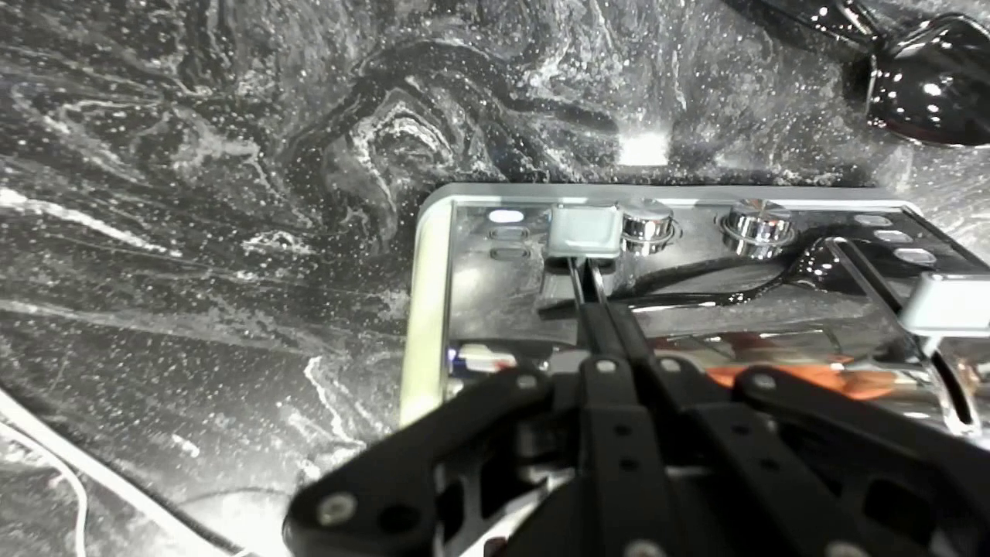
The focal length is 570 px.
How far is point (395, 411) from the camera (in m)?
0.404
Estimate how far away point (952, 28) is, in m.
0.267
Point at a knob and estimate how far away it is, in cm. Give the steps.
Pixel: (758, 221)
Edges: (757, 199), (757, 243)
Span in the image = 243 − 199 = 44 px
Physical span ≈ 2.3 cm
Distance = focal length × physical span / span in the image = 570 × 2.3 / 44 = 29.8 cm
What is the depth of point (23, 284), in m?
0.339
